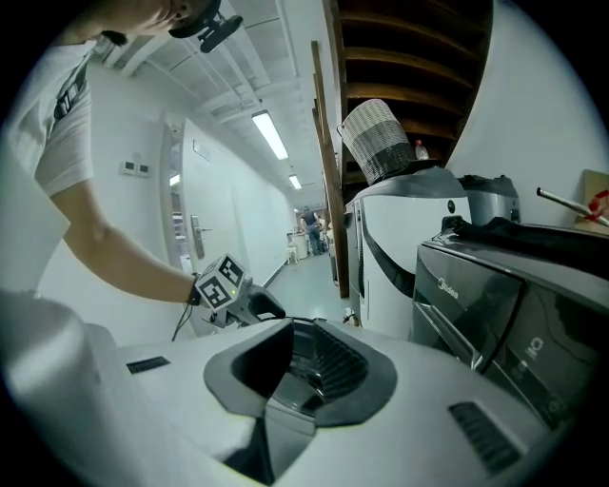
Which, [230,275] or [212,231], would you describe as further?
[212,231]

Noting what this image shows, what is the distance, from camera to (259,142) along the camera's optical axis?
2167 millimetres

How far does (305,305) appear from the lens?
1689 millimetres

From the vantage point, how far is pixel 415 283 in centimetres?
24.6

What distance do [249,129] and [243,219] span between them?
4.724ft

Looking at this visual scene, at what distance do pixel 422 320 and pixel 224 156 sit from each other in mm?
2136

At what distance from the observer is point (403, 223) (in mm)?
476

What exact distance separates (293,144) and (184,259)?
104.20 inches

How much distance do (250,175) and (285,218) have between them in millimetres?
1906

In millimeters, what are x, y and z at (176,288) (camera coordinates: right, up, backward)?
(-236, -77, -208)

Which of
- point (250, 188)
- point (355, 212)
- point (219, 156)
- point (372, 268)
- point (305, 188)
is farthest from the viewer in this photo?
point (305, 188)

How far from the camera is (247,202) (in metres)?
2.094

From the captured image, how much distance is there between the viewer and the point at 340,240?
5.120ft

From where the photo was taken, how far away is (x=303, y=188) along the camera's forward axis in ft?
13.656

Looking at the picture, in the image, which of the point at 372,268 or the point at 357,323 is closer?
the point at 372,268

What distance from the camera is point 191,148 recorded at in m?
0.881

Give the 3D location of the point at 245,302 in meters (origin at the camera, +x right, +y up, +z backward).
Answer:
(-0.121, -0.116, -0.276)

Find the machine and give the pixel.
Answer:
(496, 295)
